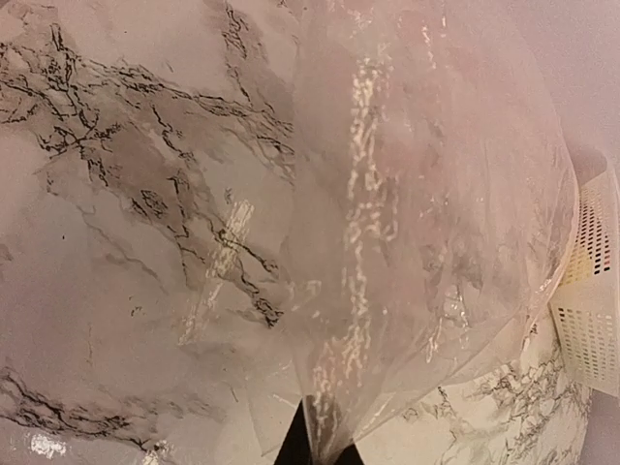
<question>Is it the spot at (x=484, y=444) or the spot at (x=146, y=285) that's closer to the camera? Answer in a sentence.</question>
<answer>It's the spot at (x=146, y=285).</answer>
<question>How much farther from the viewer is the spot at (x=247, y=325) than the spot at (x=108, y=260) in inches? Tell me briefly.</question>
<answer>Looks like 1.1 in.</answer>
<question>Please compute the straight-line distance between the spot at (x=247, y=325) and the spot at (x=484, y=444). (Unit: inches) Tell me briefly.</question>
<answer>Roughly 10.4 in in a straight line.</answer>
<question>In this picture, how far from the camera is the spot at (x=522, y=216) in inches? Tell me briefly.</question>
<answer>Looks like 12.9 in.</answer>
<question>What's the camera depth reading for the spot at (x=512, y=313) in inches? Answer in a sentence.</question>
<answer>That's 11.4 in.</answer>
<question>If you measured straight from the spot at (x=146, y=285) to the spot at (x=512, y=313) with a ruler, what would you get in inches? Tell me briefly.</question>
<answer>~12.8 in</answer>
<question>What's the depth of the spot at (x=517, y=338) in this frame in inches? Tell me briefly.</question>
<answer>Somewhere near 11.4 in.</answer>
